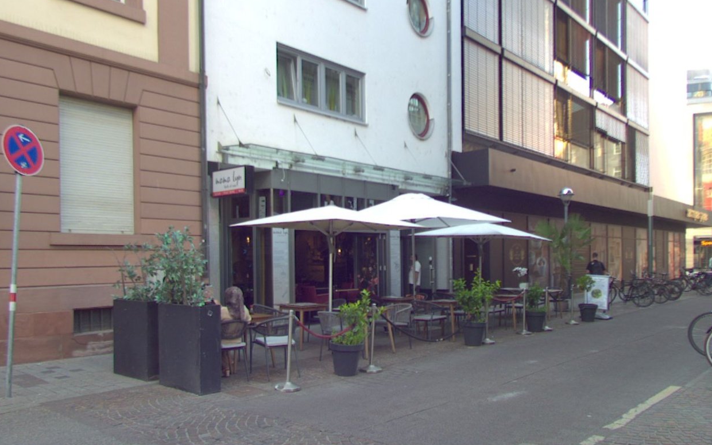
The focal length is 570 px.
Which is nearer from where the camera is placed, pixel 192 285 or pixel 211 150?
pixel 192 285

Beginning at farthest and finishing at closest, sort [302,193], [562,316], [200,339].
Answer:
[562,316] > [302,193] > [200,339]

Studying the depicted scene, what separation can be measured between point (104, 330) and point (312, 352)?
11.4ft

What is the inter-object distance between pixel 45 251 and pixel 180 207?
8.03ft

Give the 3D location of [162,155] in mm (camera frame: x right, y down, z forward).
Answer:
(-3424, -1153, 10154)

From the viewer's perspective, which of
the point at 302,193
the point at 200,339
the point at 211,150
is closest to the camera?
the point at 200,339

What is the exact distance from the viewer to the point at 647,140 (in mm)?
32745

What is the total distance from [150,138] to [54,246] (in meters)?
2.45

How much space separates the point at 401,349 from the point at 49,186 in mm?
6165

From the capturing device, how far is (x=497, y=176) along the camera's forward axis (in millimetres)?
16856

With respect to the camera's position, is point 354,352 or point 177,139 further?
point 177,139

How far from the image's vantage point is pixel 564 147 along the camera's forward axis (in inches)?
938

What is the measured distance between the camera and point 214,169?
10.9 meters

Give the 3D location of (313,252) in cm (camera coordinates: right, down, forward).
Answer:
(-154, 107, 2072)

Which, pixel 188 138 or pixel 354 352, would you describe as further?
pixel 188 138

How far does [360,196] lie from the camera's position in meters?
14.2

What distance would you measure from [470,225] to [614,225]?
1859 centimetres

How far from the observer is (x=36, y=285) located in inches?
332

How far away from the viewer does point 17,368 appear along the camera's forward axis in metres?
7.97

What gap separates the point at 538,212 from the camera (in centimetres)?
2181

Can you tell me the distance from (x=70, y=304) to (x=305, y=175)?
576 cm

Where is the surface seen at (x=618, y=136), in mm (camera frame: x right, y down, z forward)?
(12891, -4079, 28834)

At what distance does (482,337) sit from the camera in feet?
33.5
